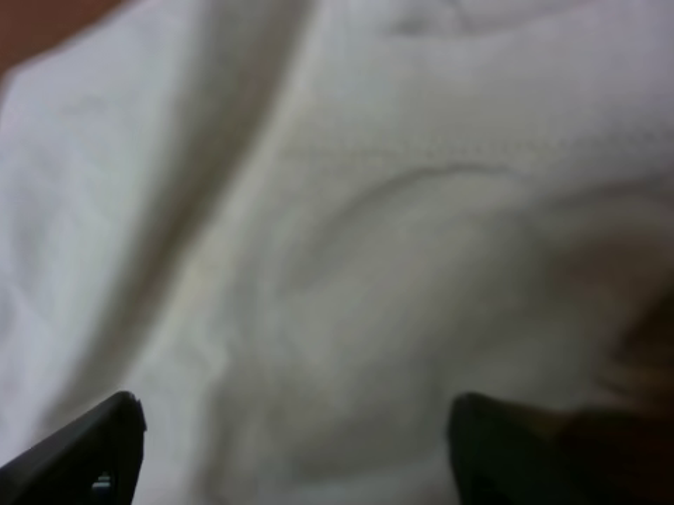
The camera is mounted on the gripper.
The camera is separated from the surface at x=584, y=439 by 9.4 cm.
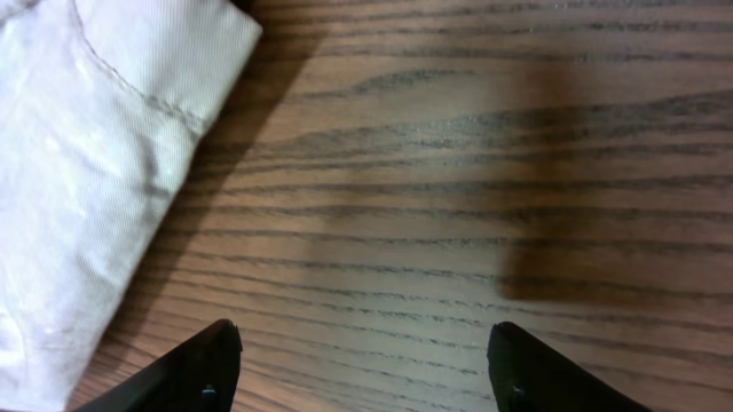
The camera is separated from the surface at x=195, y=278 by 15.2 cm.
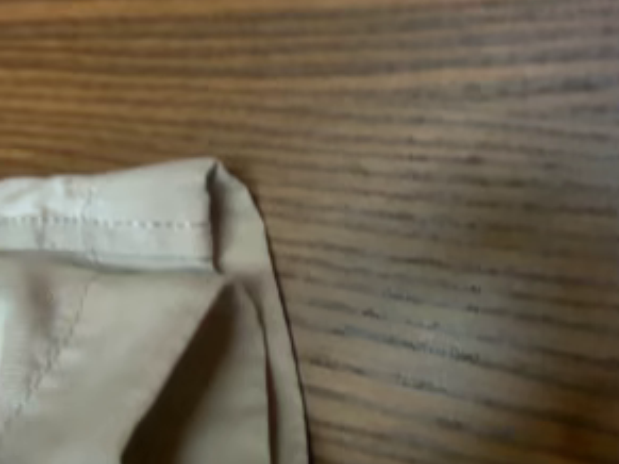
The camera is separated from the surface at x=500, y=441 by 12.2 cm.
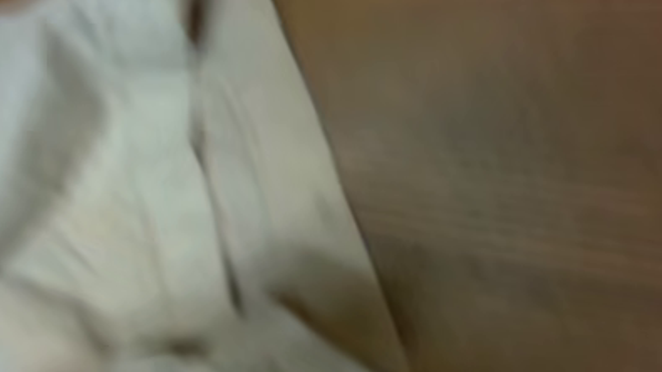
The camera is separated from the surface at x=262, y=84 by 20.8 cm.
